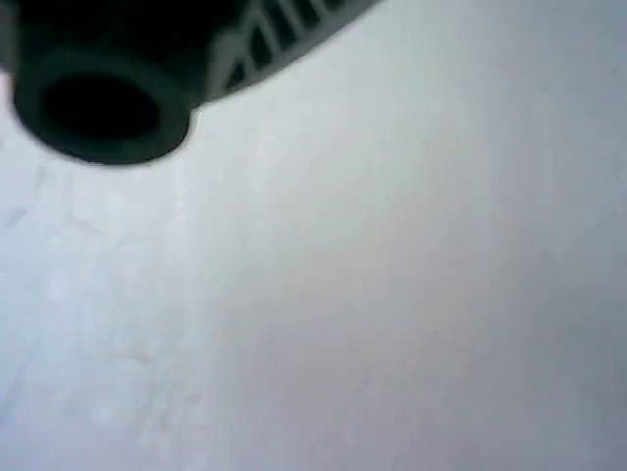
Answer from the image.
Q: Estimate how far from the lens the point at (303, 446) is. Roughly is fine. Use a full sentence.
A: Measured from the camera, the point at (303, 446) is 23 centimetres away.
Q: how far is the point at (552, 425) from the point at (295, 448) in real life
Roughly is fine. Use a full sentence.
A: In the real scene, the point at (295, 448) and the point at (552, 425) are separated by 13 centimetres, point to point.
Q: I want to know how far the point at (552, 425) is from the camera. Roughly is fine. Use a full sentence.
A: The point at (552, 425) is at a depth of 22 centimetres.
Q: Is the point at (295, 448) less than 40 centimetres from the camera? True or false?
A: True.
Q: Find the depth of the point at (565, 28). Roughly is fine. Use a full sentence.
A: From the lens, the point at (565, 28) is about 22 centimetres away.
